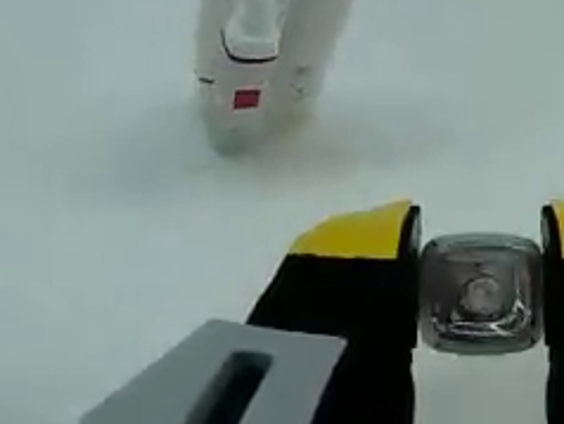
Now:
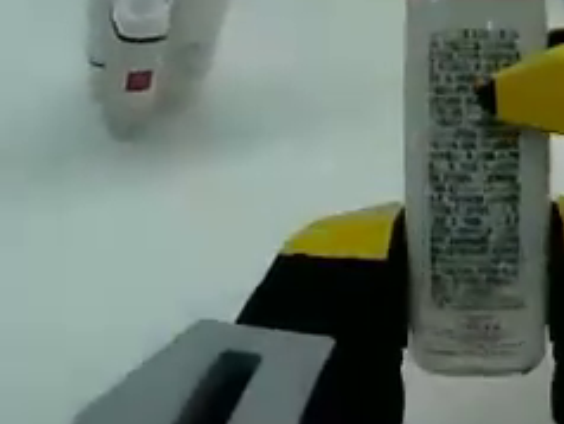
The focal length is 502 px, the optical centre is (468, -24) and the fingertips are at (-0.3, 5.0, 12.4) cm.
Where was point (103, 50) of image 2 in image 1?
[212, 68]
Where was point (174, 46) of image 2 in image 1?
[284, 67]
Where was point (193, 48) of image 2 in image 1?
[304, 71]
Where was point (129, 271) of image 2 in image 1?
[219, 278]
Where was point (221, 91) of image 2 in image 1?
[332, 112]
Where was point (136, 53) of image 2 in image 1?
[245, 72]
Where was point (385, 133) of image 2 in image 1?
[502, 164]
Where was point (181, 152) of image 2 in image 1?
[288, 169]
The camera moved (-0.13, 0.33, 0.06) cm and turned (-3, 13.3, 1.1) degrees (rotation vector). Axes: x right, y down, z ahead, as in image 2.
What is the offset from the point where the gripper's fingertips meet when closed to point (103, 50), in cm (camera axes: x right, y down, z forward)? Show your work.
Same point in image 1: (212, 68)
Lens distortion: too large to triangulate
Depth by eye: about 21.8 cm
Right of the camera: about -19.9 cm
Down from the camera: about 4.0 cm
Offset = (right, down, depth) - fingertips = (-19.9, 4.0, 21.8) - (-0.3, 5.0, 12.4) = (-19.6, -1.0, 9.4) cm
Between the fingers? no
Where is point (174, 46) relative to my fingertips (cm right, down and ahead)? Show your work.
Same point in image 1: (284, 67)
Lens distortion: too large to triangulate
Depth by eye: about 25.5 cm
Right of the camera: about -17.2 cm
Down from the camera: about 4.0 cm
Offset = (right, down, depth) - fingertips = (-17.2, 4.0, 25.5) - (-0.3, 5.0, 12.4) = (-16.9, -1.0, 13.1) cm
Between the fingers? no
